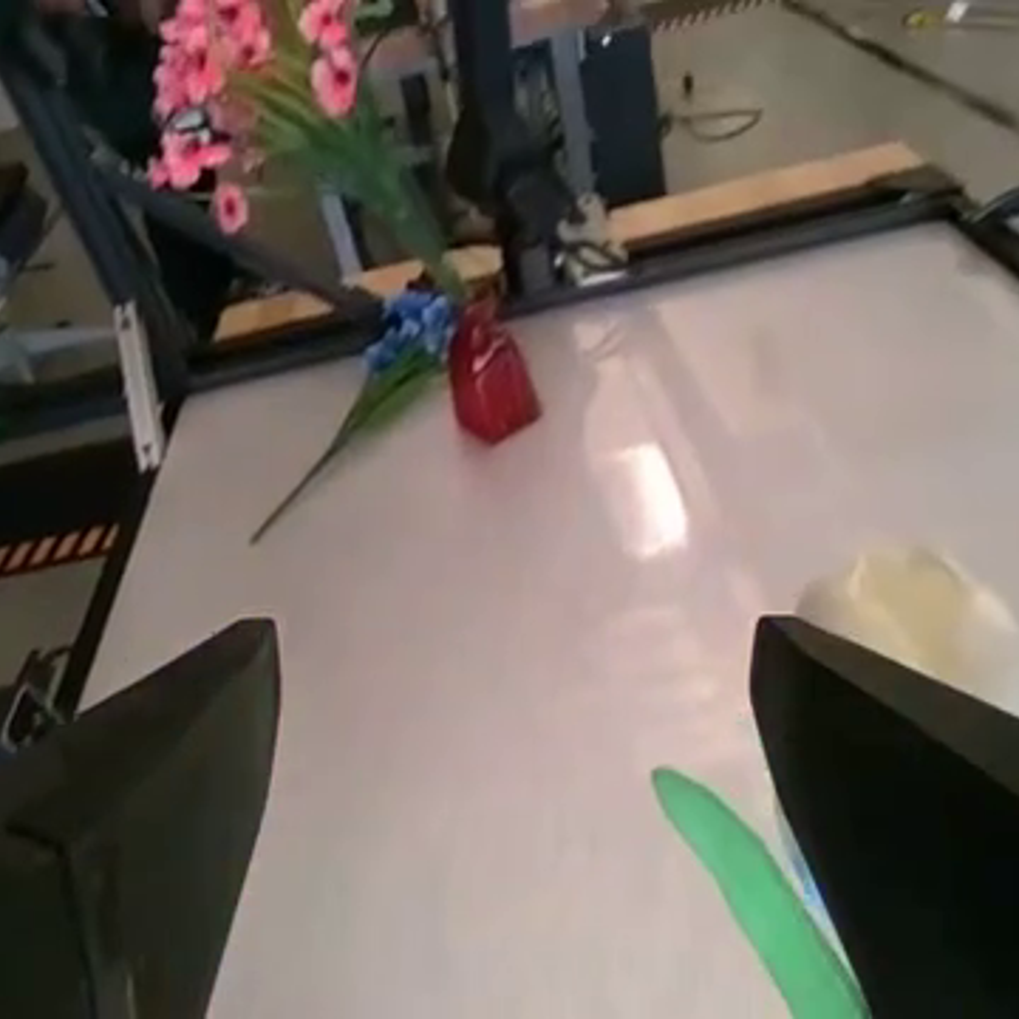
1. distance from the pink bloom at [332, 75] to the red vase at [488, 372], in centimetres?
About 24.1 centimetres, straight-line.
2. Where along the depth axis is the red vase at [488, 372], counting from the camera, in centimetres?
68.6 centimetres or so.
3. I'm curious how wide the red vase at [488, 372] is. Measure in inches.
Something like 2.3 inches.
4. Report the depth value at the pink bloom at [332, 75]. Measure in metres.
Close to 0.519 metres.
